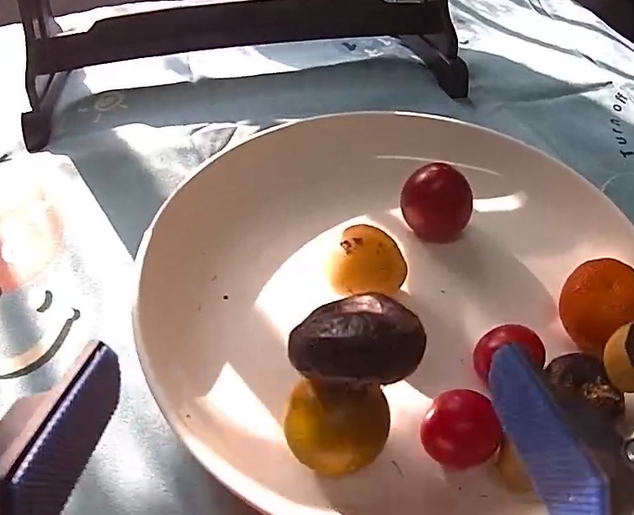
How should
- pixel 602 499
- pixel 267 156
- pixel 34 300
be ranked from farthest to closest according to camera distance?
pixel 267 156 > pixel 34 300 > pixel 602 499

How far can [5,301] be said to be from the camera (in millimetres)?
238

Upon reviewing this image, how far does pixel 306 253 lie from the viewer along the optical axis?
0.889 feet

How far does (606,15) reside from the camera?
1052 mm

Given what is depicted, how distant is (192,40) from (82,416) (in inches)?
14.64

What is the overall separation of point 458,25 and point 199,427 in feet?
1.640

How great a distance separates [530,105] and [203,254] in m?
0.302

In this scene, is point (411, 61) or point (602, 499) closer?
point (602, 499)

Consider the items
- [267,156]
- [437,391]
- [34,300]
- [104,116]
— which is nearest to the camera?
[437,391]

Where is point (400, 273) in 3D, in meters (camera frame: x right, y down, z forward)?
(0.038, 0.008, 0.236)

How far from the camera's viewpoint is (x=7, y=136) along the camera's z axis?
0.343 metres

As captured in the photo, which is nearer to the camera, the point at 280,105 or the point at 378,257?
the point at 378,257

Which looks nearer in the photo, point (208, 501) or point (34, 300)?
point (208, 501)

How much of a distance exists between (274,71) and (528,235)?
259 millimetres

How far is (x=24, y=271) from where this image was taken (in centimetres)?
25.4

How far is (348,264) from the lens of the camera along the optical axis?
0.227 metres

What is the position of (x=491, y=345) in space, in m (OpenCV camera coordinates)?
(0.072, 0.038, 0.206)

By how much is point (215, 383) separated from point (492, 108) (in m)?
0.314

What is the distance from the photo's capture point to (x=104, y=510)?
0.176 metres

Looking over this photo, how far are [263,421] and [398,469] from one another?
5.8 centimetres

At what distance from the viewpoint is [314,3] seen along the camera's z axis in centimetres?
40.2

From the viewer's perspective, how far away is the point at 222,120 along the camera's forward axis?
1.180 ft

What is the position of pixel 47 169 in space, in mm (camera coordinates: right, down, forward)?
(-180, -55, 309)
